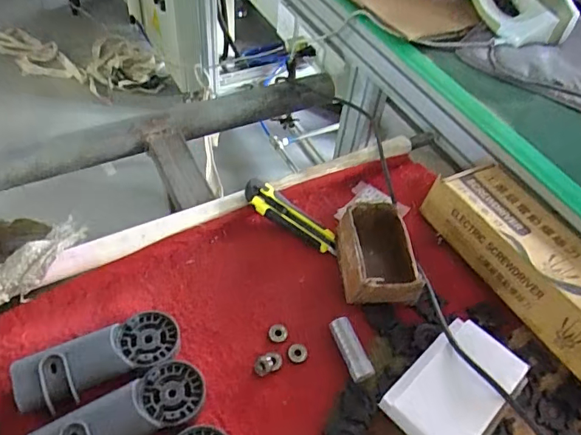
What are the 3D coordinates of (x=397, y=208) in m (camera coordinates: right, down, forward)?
(0.146, -0.012, 0.668)

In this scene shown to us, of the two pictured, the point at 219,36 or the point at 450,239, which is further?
the point at 219,36

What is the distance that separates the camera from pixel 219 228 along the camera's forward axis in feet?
2.143

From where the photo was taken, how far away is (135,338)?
1.756ft

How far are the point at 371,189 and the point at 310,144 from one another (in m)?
1.109

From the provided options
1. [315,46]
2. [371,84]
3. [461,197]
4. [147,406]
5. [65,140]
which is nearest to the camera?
[147,406]

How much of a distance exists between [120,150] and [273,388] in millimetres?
464

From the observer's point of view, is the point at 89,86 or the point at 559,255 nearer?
the point at 559,255

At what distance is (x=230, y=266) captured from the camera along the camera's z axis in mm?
627

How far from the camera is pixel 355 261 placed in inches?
23.73

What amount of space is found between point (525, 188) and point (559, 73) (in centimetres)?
28.3

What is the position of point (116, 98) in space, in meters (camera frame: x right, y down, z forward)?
(-0.684, -0.468, 1.925)

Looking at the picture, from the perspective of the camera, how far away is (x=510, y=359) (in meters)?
0.499

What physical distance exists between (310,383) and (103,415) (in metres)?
0.213

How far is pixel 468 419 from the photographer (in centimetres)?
46.9

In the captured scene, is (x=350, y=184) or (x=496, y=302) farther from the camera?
(x=350, y=184)

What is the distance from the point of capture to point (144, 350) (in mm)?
529

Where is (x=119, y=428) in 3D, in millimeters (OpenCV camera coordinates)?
(-162, 199, 462)

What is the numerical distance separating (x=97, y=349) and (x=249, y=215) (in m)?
0.257

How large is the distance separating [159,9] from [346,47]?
1.123 meters

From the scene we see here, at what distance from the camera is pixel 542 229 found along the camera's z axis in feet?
2.113

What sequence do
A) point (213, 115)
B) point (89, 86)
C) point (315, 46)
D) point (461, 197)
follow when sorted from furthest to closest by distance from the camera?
point (89, 86), point (315, 46), point (213, 115), point (461, 197)

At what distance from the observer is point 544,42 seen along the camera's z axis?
90.1cm
